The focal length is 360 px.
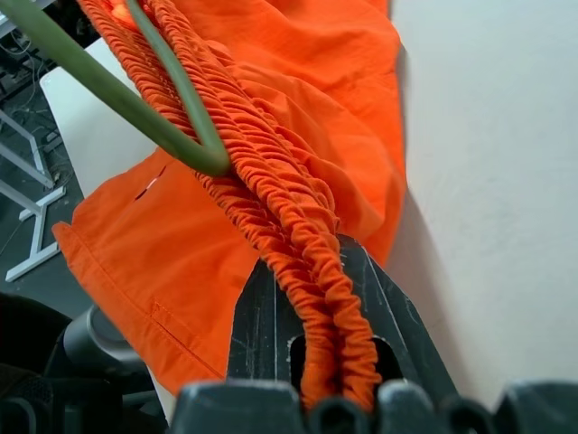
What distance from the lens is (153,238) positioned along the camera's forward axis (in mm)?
204

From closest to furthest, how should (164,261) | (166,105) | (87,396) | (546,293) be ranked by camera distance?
1. (166,105)
2. (546,293)
3. (164,261)
4. (87,396)

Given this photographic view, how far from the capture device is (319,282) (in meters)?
0.063

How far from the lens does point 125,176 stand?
25.3 cm

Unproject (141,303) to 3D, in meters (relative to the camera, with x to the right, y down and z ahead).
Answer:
(-0.073, 0.044, 0.181)

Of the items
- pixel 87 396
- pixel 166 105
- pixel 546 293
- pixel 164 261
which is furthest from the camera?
pixel 87 396

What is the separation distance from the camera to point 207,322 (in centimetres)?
16.7

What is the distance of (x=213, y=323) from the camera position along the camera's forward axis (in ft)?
0.546

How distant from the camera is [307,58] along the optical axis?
0.759ft

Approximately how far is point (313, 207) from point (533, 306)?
0.403 ft

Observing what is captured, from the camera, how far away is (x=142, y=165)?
0.838 ft

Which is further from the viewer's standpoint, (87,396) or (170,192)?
(87,396)

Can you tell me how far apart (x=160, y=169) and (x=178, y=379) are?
0.139 metres

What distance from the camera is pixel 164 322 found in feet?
0.561

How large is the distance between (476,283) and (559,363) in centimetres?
3.9

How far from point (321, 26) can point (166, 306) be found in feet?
0.668

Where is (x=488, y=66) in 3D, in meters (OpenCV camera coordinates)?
(0.125, -0.092, 0.216)

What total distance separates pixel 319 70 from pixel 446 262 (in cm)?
13.9

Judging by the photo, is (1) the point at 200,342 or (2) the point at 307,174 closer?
(2) the point at 307,174

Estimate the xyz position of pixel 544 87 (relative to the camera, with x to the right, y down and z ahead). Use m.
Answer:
(0.142, -0.071, 0.193)

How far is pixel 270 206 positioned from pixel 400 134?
6.22 inches

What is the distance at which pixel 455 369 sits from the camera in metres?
0.140

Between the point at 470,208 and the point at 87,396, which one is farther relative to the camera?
the point at 87,396
